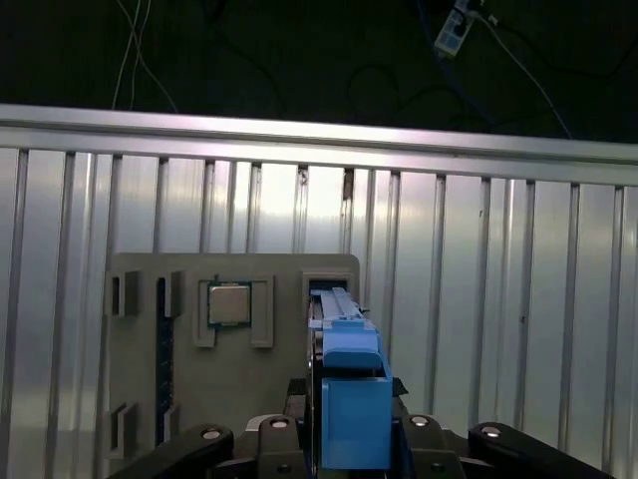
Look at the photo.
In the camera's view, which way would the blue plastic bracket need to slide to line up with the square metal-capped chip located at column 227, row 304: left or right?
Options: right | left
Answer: left
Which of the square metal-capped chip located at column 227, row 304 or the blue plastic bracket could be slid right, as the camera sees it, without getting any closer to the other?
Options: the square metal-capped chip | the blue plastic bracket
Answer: the blue plastic bracket
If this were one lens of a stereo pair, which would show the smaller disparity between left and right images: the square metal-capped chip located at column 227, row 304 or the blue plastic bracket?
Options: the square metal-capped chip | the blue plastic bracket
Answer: the square metal-capped chip
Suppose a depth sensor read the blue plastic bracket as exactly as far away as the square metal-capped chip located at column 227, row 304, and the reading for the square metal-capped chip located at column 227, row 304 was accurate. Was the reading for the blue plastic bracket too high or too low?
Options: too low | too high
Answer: too high
